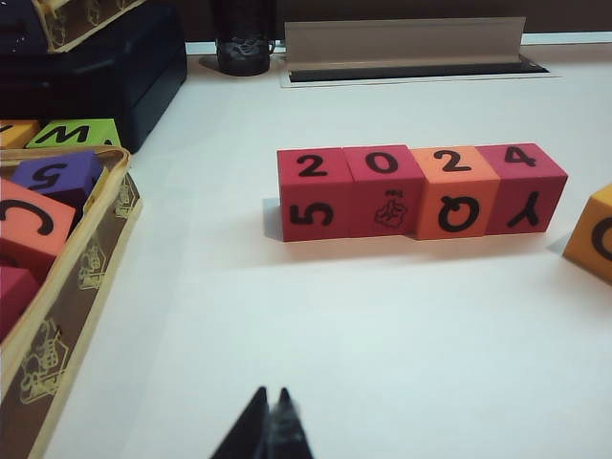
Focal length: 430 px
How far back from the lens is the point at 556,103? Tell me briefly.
539 mm.

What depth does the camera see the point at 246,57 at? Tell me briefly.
601 mm from the camera.

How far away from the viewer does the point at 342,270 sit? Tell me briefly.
Around 300 mm.

